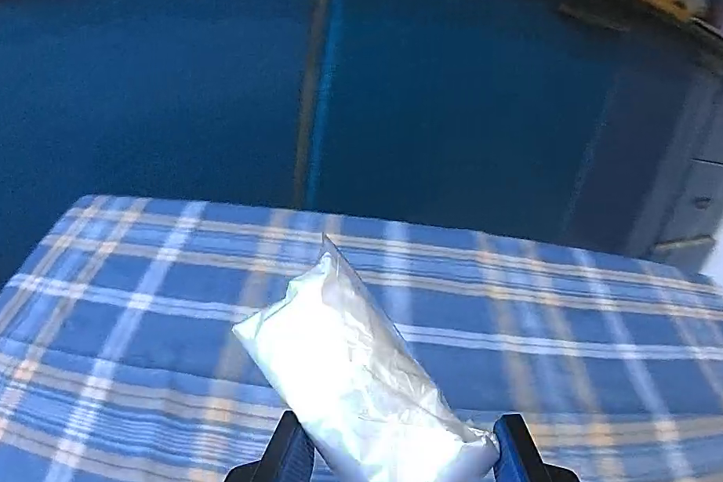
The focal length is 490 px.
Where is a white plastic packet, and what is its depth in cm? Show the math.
Location: (360, 387)
Opposite edges: (307, 434), (410, 353)
Span in the image = √((410 − 307)² + (434 − 353)²) = 131 px
True span ≈ 3.1 cm
Distance from the camera = focal length × true span / span in the image = 490 × 3.1 / 131 = 11.6 cm
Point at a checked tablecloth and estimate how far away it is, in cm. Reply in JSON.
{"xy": [105, 391], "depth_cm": 19.9}
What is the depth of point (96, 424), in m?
0.184
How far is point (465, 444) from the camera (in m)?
0.103
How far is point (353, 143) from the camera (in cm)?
52.3
